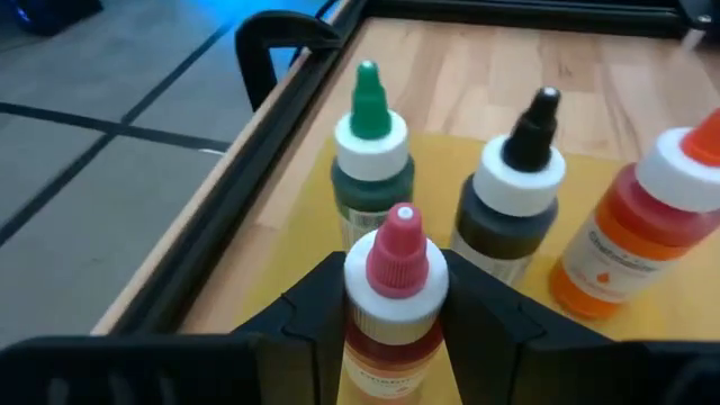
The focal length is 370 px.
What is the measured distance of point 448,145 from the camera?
0.262 m

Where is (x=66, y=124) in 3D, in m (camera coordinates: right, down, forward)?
(-1.468, -0.407, 1.791)

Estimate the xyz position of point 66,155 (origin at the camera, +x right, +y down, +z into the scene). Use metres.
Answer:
(-1.336, -0.228, 1.630)

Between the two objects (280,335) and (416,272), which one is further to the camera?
(416,272)

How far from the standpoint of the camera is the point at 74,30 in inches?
97.55

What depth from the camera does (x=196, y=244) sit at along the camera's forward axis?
20.3 centimetres

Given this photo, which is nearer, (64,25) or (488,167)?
(488,167)

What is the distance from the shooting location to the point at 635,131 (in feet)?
0.856

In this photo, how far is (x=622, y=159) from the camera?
0.243 metres

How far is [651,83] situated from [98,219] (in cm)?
166.0

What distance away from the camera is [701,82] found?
29.2cm

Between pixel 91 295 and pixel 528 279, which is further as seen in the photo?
pixel 91 295

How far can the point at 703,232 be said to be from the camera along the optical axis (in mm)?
122

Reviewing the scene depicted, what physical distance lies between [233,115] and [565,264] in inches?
70.78

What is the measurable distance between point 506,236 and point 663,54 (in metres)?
0.327

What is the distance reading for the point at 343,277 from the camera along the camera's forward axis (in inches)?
3.47

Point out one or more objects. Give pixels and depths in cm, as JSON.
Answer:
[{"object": "mat", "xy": [438, 152], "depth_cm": 25.8}, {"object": "pink-capped bottle", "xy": [393, 298], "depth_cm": 8.7}, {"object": "green bottle", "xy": [371, 158], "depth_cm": 13.3}]
